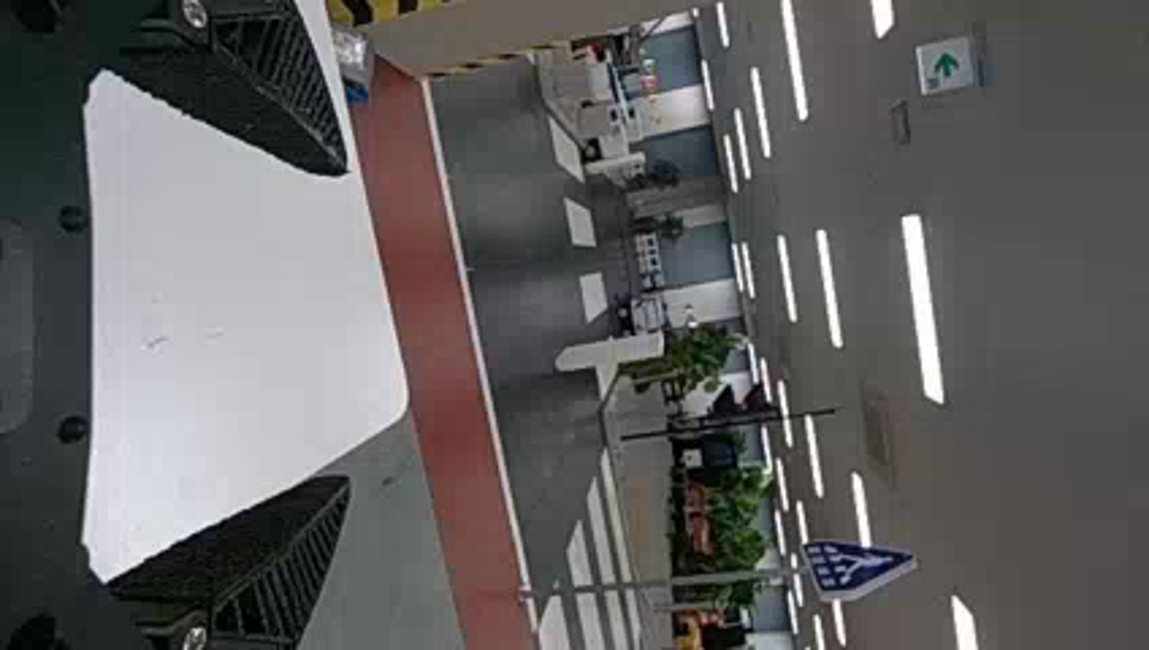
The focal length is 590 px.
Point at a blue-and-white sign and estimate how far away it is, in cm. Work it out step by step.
Location: (854, 570)
Edge pixels: (811, 571), (911, 571)
Apparent size = 911 - 811 = 100 px
True size ~ 45.8 cm
Depth = focal length * true size / apparent size = 590 * 45.8 / 100 = 270.2 cm
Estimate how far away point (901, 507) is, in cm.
506.5
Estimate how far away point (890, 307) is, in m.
4.553
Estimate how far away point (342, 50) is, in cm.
209.2
